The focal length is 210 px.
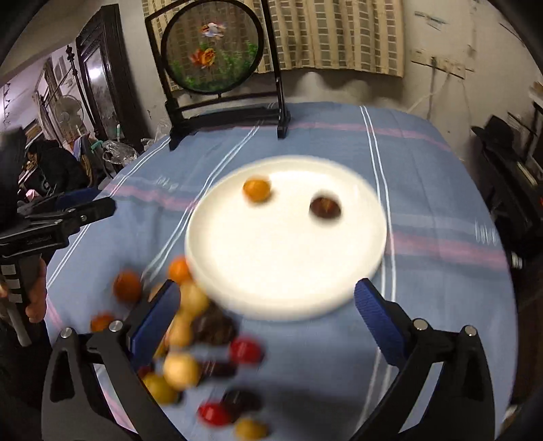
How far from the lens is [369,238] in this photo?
0.227 m

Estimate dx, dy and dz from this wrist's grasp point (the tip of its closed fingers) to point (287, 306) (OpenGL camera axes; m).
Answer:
(0.016, -0.044, -0.057)

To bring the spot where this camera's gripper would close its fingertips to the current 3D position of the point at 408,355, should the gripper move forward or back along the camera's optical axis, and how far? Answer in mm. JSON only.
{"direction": "back", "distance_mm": 77}

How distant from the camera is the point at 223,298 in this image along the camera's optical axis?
0.192 m

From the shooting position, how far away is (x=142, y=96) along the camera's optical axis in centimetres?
123.6

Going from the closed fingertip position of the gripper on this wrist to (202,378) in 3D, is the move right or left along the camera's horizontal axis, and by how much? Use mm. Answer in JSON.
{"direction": "left", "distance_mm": 68}

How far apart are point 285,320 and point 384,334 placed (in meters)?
0.138

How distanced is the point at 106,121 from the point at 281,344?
2.053m

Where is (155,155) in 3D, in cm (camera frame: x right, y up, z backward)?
(-34.4, 20.3, -54.5)

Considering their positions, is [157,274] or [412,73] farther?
[412,73]

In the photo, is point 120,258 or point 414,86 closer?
point 120,258

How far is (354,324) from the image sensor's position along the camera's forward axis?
179 mm

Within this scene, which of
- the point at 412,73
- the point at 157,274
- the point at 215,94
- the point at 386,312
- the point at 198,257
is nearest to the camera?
the point at 386,312

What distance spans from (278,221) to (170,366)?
0.224 metres

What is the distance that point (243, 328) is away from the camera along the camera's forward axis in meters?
0.196

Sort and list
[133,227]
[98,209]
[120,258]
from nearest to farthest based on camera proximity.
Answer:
[98,209] < [120,258] < [133,227]

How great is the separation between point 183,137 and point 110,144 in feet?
2.936

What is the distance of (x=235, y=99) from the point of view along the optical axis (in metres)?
0.488

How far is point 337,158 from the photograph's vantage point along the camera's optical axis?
0.368m

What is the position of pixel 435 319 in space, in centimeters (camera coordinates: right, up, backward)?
(17.9, -10.5, -15.2)

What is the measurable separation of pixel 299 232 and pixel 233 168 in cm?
21.4

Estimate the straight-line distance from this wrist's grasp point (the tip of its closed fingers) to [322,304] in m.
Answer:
0.076

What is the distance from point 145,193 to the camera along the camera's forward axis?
15.70 inches

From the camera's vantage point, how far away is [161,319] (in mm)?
78

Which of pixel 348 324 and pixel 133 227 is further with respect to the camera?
pixel 133 227

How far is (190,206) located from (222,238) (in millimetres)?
113

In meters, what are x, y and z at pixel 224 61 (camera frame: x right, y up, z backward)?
(-0.116, 0.416, -0.415)
